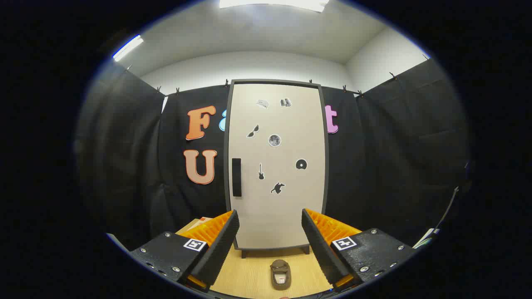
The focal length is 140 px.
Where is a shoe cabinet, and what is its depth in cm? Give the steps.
Position in the image: (276, 166)
Edge pixels: (228, 165), (326, 165)
Size in the image = 326 - 228 = 98 px
Actual size: about 32.7 cm
Depth = focal length * actual size / size in the image = 140 * 32.7 / 98 = 46.7 cm
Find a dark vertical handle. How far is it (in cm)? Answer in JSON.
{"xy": [236, 177], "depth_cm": 40.9}
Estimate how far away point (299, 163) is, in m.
0.442
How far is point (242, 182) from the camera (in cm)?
42.3
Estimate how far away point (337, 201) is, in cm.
94.3
